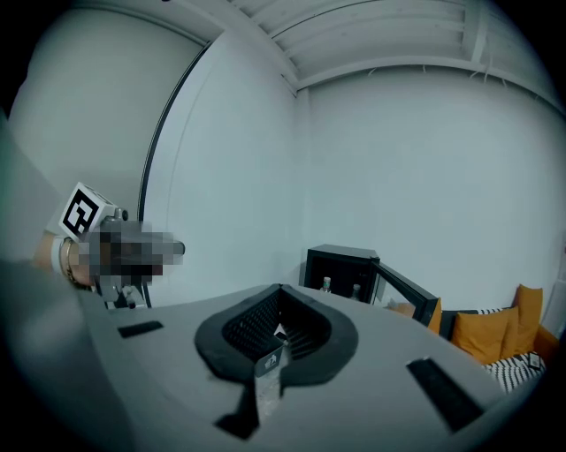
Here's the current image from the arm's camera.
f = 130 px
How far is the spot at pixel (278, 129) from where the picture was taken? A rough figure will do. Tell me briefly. The distance between the lens and the spot at pixel (278, 129) is 39 in.
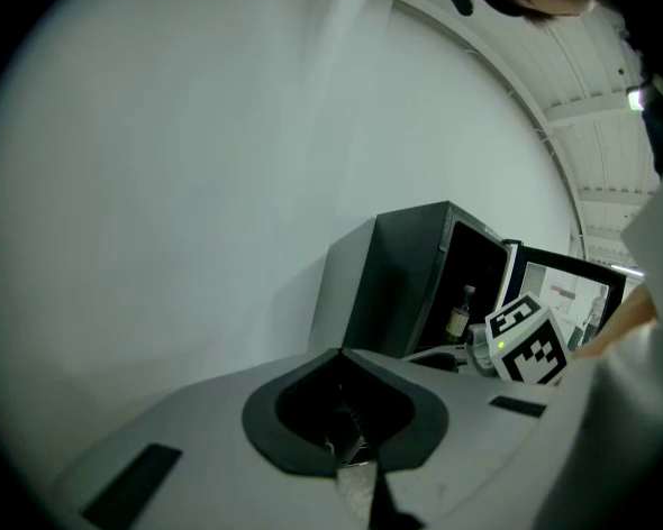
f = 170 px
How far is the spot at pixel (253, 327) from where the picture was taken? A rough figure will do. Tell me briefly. The distance between the lens and the spot at pixel (253, 327) is 21 in.
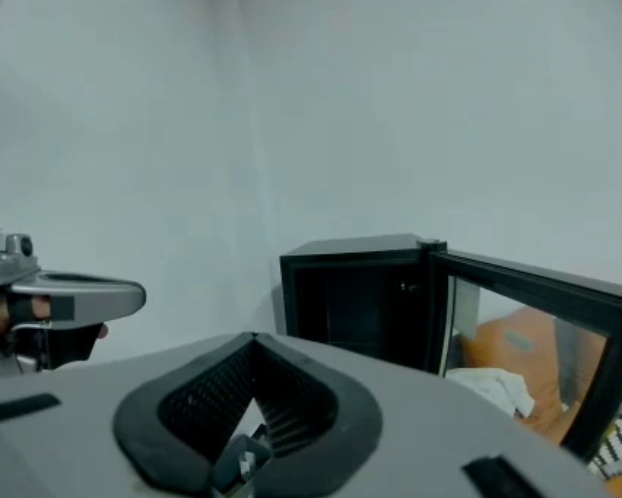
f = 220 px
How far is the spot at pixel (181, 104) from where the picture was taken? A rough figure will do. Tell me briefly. The distance between the lens and the spot at pixel (181, 104) is 24 in.
